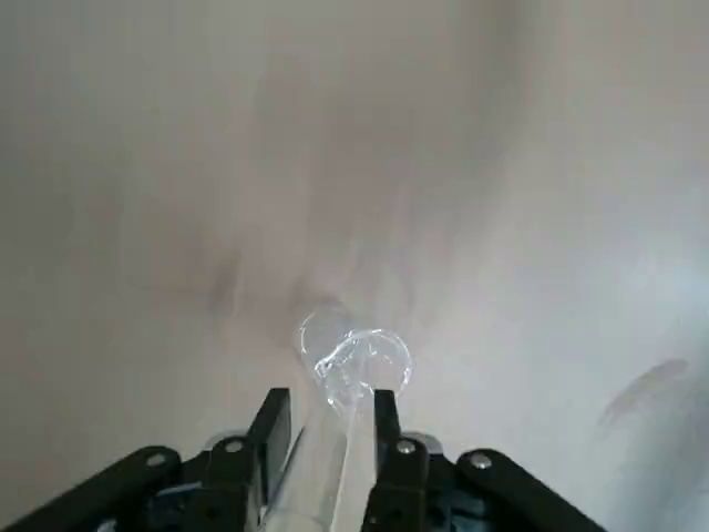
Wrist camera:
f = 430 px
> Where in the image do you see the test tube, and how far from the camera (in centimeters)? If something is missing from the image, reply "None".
(352, 367), 28.0 centimetres
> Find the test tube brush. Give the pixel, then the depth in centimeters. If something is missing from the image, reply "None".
None
